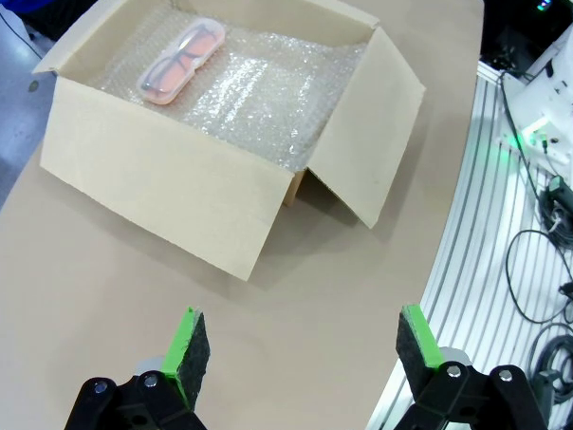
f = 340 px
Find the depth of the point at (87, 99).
about 35 cm
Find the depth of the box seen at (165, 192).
about 36 cm
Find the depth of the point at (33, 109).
about 147 cm
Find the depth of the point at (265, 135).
about 44 cm
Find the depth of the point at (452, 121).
about 49 cm
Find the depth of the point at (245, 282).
about 40 cm
